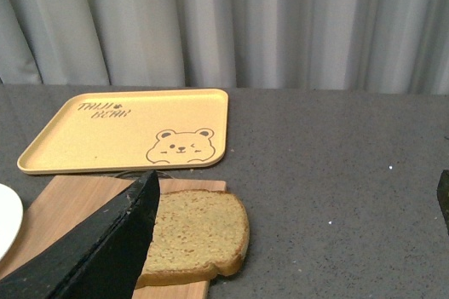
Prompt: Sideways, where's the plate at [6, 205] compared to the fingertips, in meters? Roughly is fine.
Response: 0.32 m to the left

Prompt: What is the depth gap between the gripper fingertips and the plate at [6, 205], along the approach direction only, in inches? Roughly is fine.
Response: 8 in

